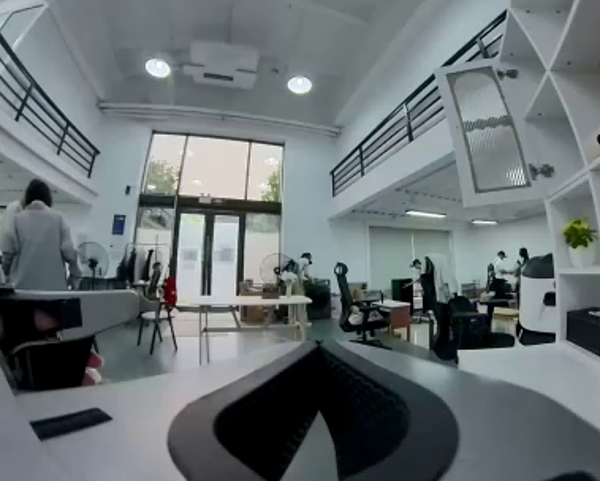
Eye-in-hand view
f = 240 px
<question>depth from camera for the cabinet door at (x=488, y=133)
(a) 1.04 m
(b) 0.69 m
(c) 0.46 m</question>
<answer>b</answer>
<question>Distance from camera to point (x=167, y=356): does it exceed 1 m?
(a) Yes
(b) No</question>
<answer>a</answer>
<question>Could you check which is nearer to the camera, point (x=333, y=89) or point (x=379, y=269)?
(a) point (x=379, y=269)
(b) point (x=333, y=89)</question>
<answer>b</answer>
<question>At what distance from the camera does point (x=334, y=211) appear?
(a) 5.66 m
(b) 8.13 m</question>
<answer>a</answer>
